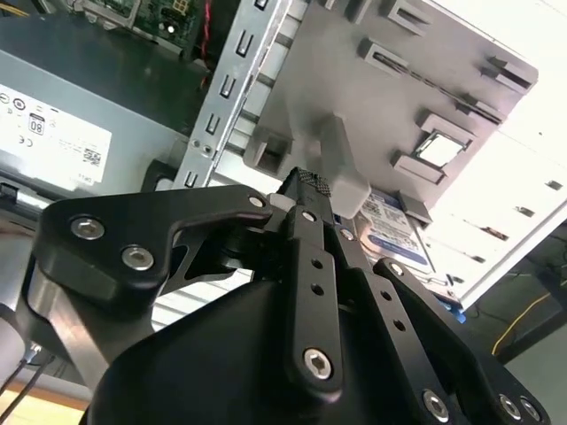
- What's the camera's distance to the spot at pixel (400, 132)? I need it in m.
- 0.35 m
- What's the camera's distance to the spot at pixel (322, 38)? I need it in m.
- 0.31 m
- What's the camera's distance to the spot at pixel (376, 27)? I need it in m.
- 0.30 m
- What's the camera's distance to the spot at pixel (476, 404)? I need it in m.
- 0.08 m
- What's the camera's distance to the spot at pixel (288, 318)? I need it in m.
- 0.07 m
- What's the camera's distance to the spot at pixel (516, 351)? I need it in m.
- 1.75 m
